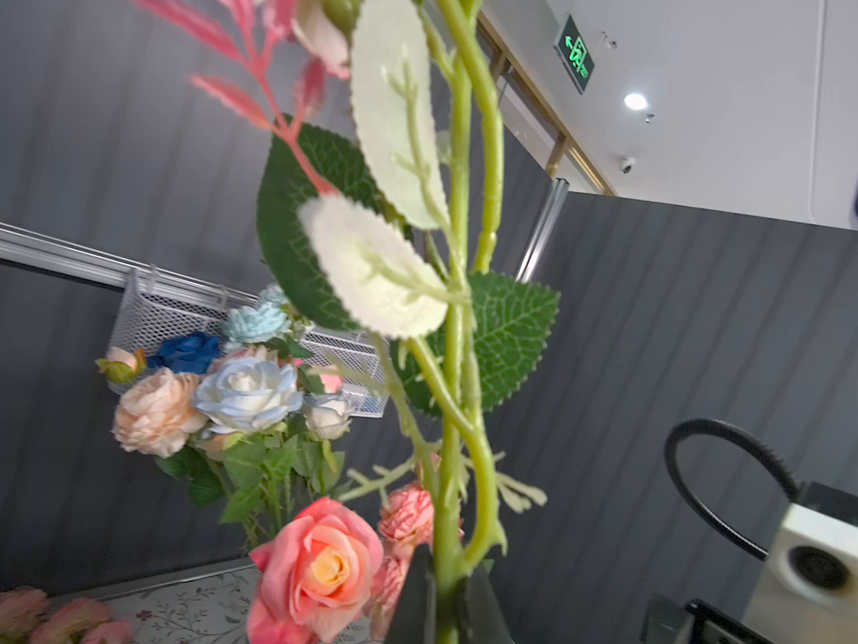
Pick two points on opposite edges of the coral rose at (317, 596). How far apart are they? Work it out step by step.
Actual size ~ 6.5 cm
Edge pixels: (273, 540), (343, 628)
Size in pixels = sqrt((343 - 273)**2 + (628 - 540)**2) = 112 px
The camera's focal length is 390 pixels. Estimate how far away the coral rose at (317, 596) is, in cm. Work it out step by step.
Depth = focal length * actual size / size in pixels = 390 * 6.5 / 112 = 22.6 cm
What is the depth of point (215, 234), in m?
0.55
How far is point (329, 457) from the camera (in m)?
0.48
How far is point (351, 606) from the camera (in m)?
0.24
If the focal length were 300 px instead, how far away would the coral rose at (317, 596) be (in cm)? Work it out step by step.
Depth = focal length * actual size / size in pixels = 300 * 6.5 / 112 = 17.4 cm
